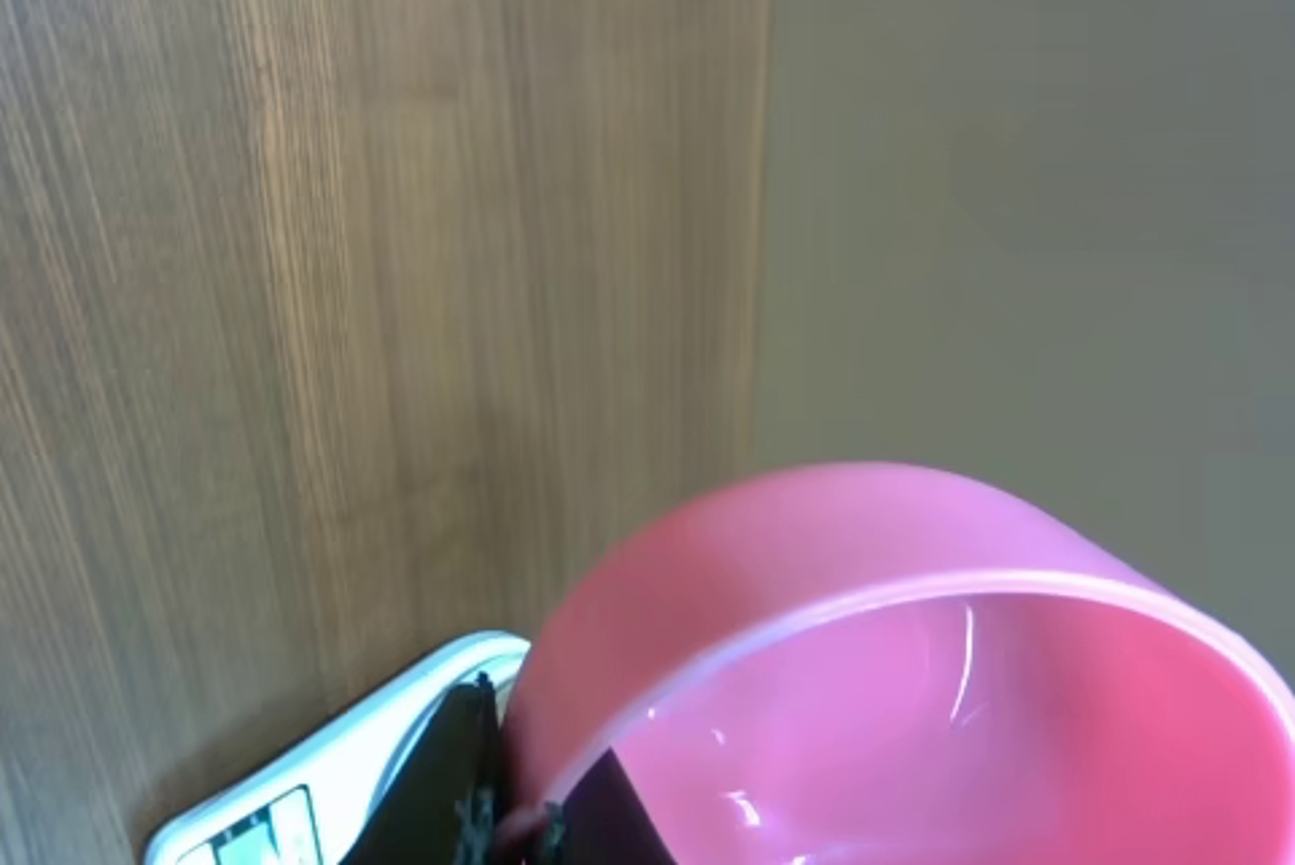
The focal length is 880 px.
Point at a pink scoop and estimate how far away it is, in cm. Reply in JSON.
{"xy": [924, 715], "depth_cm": 11.9}
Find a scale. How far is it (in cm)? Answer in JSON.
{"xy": [246, 852], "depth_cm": 33.3}
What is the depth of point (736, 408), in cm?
61.3
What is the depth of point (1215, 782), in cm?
9.9
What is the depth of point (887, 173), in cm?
52.8
